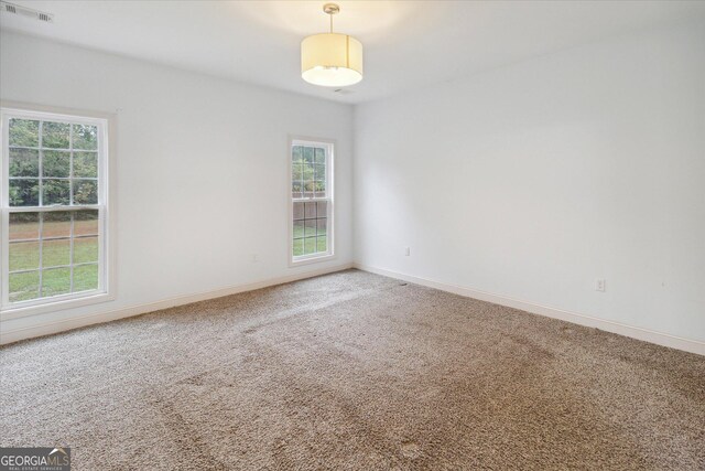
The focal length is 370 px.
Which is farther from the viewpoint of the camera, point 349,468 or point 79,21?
point 79,21

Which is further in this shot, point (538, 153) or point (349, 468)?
point (538, 153)

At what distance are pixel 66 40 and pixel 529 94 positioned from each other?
4.44 metres

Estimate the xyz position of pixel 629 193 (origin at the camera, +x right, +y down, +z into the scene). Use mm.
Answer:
(2442, -369, 3295)

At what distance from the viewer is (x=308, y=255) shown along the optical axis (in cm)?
567

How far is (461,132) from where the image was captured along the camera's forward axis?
15.0ft

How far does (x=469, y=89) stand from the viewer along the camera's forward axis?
4.44 metres

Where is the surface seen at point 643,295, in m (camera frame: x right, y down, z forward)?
(2.55, 0.52, 3.28)

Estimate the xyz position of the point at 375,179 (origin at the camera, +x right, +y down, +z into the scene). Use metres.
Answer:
(0.35, -0.86, 5.72)

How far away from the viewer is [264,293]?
186 inches

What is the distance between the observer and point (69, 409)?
227cm

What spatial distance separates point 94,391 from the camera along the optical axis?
248 centimetres

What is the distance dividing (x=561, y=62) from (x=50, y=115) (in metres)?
4.84

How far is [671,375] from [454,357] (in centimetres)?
150

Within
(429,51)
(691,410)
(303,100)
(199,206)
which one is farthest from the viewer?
(303,100)

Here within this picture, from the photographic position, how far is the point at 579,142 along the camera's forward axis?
3561mm

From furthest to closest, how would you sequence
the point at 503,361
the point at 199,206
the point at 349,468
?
the point at 199,206, the point at 503,361, the point at 349,468

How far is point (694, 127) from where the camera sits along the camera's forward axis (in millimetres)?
2947

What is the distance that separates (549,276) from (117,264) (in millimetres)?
4438

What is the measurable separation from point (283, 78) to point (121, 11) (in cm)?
190

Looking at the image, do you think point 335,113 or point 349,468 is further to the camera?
point 335,113

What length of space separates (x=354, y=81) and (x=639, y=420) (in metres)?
2.92

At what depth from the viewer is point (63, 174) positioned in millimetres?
3535
